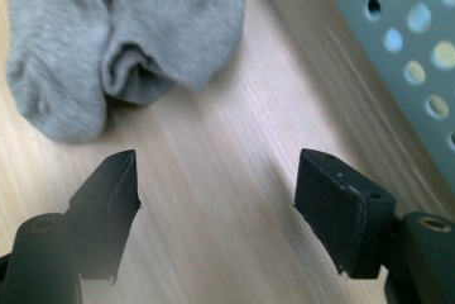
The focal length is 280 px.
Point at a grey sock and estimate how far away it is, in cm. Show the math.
Position in the image: (173, 41)
Opposite edges: (105, 51), (233, 51)
Size in pixels = 233 - 105 = 128 px
Real size: about 5.1 cm
Depth = focal length * real size / size in pixels = 280 * 5.1 / 128 = 11.2 cm
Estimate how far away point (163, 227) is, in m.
0.135
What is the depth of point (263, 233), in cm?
12.8
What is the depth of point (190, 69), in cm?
11.3
